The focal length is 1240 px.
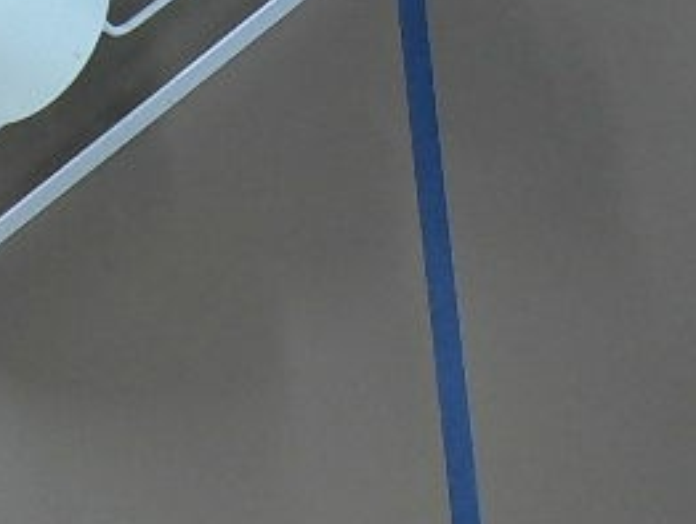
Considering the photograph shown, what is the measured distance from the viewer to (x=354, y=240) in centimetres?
44.0

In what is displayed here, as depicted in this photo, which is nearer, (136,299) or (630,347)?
(630,347)

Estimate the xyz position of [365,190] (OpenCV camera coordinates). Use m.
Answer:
(0.006, -0.025, 0.444)

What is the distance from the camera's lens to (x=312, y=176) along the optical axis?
44.8 centimetres

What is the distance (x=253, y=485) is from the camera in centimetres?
42.5

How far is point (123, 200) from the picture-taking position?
455 millimetres

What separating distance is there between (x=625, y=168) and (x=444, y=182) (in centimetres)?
6.2

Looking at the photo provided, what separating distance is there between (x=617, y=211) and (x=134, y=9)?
19.0 centimetres

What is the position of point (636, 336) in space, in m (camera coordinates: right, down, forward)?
(0.097, 0.025, 0.419)

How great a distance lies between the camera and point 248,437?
16.90 inches

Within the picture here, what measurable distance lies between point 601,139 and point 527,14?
53mm

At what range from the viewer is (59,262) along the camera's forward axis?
453mm

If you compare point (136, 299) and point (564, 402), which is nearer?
point (564, 402)

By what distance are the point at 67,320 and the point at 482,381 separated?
0.496ft

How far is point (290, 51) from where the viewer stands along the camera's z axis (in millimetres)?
460

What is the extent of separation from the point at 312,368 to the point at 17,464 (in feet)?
0.369

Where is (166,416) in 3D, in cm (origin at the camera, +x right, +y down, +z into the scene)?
(-6.5, 5.5, 43.5)

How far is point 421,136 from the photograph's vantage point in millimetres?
446

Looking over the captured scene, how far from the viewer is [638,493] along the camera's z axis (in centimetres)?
40.7

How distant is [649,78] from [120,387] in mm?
214
